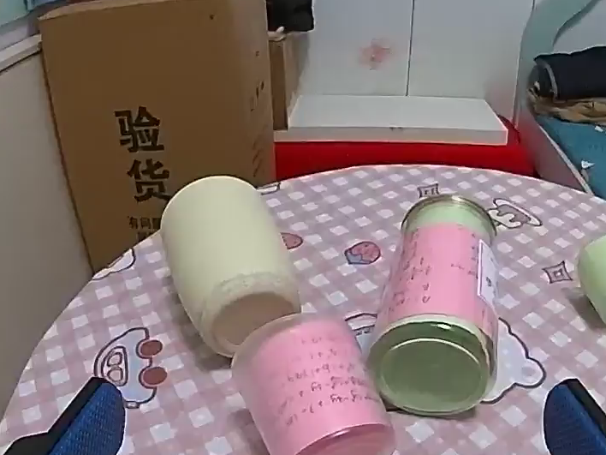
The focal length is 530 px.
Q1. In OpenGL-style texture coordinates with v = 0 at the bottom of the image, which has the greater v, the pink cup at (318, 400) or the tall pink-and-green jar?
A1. The tall pink-and-green jar.

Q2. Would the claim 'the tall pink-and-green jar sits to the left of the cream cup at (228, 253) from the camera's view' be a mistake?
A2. Yes.

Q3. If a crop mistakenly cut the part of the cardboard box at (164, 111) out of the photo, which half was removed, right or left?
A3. Left.

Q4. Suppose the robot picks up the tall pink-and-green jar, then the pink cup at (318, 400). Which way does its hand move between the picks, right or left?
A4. Left.

